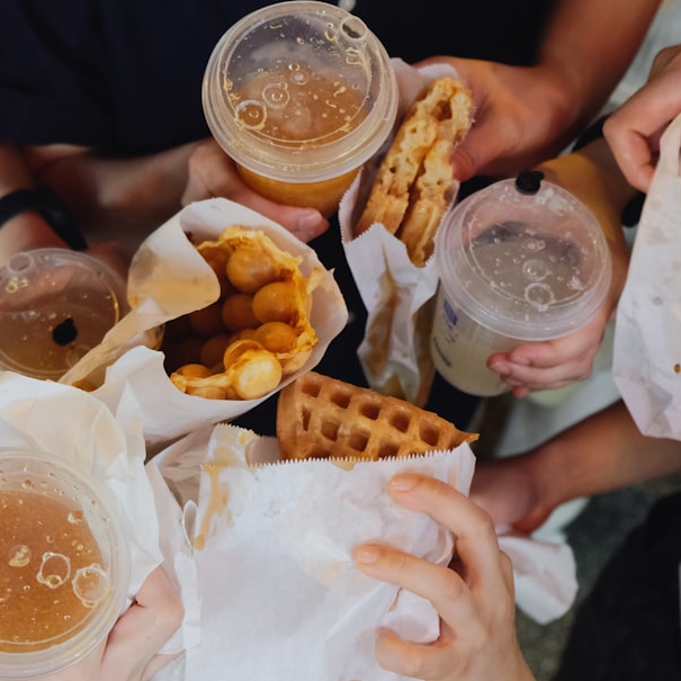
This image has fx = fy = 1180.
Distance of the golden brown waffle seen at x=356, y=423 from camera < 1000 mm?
Yes.
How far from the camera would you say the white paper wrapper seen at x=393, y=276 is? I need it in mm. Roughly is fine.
Around 624 mm.
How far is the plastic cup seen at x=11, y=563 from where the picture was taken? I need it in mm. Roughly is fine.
Around 506 mm.
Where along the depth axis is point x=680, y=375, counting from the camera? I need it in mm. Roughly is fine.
Around 617 mm.
